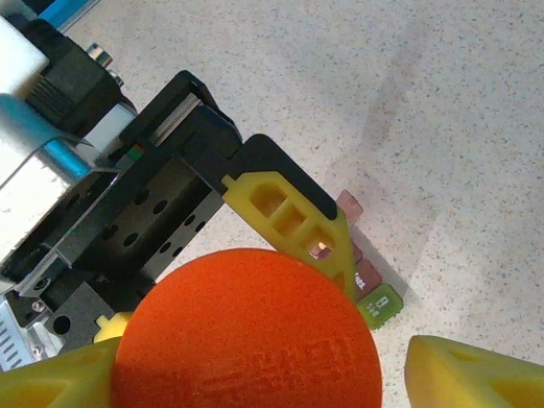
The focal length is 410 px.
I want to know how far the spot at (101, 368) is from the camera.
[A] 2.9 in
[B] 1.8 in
A
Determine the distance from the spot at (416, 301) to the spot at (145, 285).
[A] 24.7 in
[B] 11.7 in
B
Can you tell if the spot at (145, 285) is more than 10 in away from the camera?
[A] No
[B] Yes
A
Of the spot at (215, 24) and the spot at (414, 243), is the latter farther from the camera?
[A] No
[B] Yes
A
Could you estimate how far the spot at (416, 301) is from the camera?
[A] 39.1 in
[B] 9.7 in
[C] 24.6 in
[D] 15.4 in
D
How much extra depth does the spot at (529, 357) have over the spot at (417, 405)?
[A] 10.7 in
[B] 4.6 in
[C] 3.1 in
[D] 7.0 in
A
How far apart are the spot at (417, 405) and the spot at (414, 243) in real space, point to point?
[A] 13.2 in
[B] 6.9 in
A
